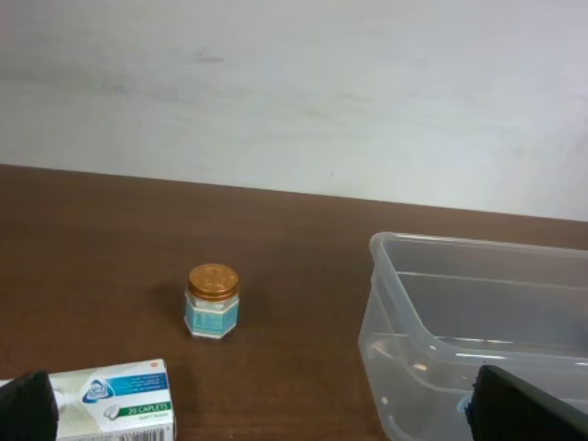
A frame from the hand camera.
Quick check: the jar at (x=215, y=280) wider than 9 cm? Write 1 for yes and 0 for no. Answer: 0
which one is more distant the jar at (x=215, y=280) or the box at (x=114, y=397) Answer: Probably the jar.
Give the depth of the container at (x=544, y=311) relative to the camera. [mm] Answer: That's 369 mm.
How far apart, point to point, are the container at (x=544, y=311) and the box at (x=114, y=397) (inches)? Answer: About 14 in apart.
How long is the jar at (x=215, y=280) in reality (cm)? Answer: around 6 cm
